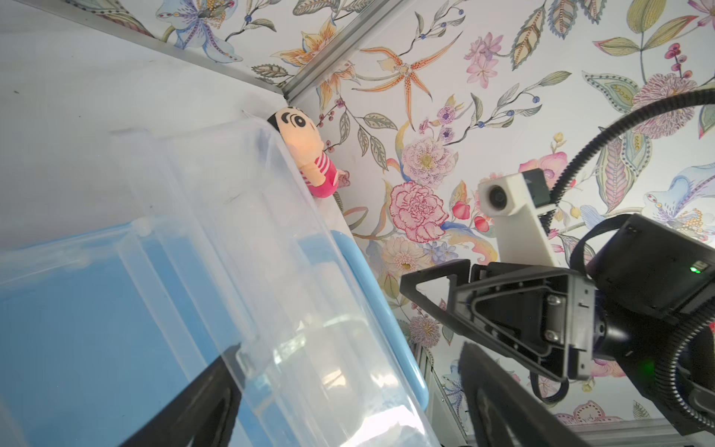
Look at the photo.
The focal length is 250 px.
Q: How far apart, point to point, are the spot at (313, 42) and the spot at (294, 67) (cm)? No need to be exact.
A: about 7 cm
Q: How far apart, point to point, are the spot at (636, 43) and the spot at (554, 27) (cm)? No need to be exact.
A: about 13 cm
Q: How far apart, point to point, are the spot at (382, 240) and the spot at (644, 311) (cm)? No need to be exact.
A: about 51 cm
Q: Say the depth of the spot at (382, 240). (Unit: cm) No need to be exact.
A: about 68 cm
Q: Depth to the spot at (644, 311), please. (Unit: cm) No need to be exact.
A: about 19 cm
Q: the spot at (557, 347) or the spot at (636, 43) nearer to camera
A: the spot at (557, 347)
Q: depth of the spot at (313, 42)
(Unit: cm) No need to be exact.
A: about 57 cm
